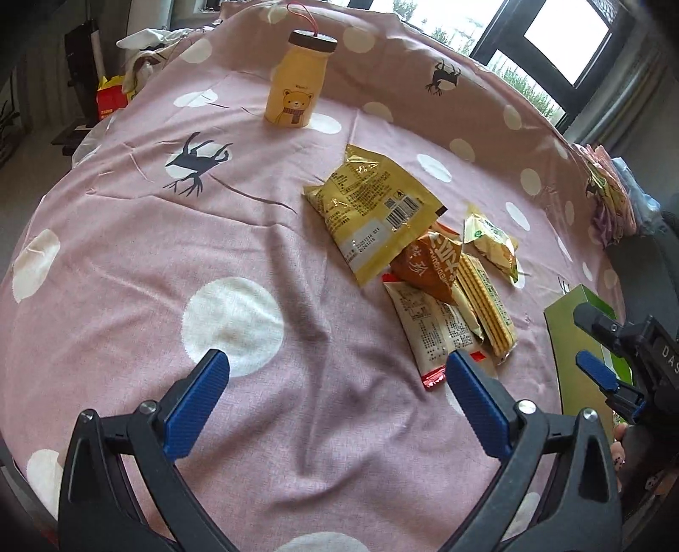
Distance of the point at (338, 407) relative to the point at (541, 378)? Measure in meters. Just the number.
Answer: 0.240
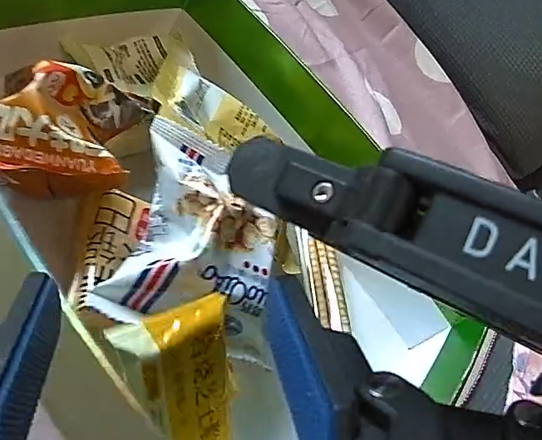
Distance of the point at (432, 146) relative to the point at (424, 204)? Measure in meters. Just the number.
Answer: 0.489
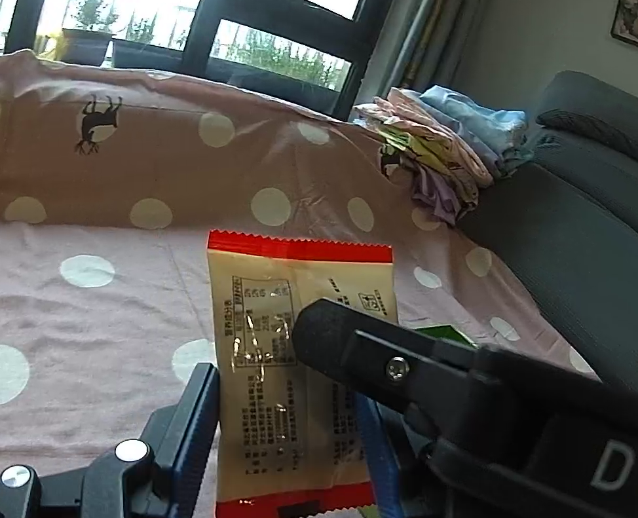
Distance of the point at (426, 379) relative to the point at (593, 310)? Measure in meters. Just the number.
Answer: 0.828
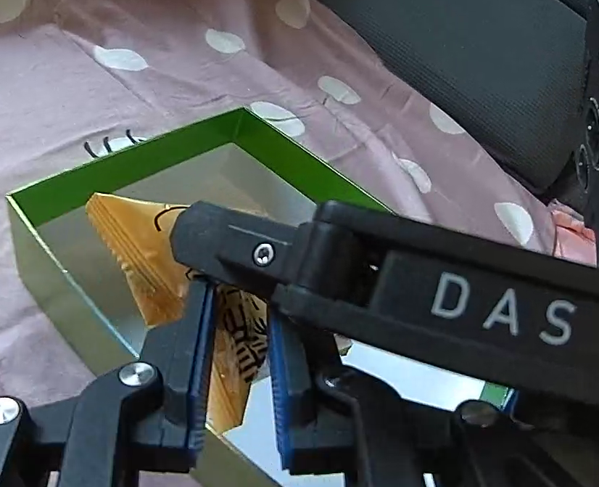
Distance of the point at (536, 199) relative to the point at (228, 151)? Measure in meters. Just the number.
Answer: 0.544
